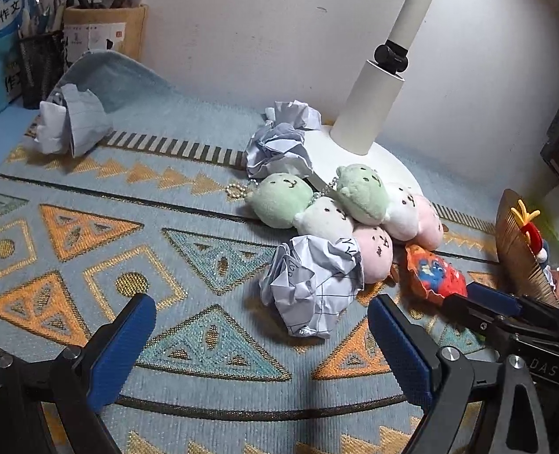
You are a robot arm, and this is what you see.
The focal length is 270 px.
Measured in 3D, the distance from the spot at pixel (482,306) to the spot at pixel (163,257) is 8 inches.
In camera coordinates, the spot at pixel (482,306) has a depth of 6 inches.
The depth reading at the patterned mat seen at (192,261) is 6 inches.
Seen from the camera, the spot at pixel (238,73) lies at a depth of 11 inches.
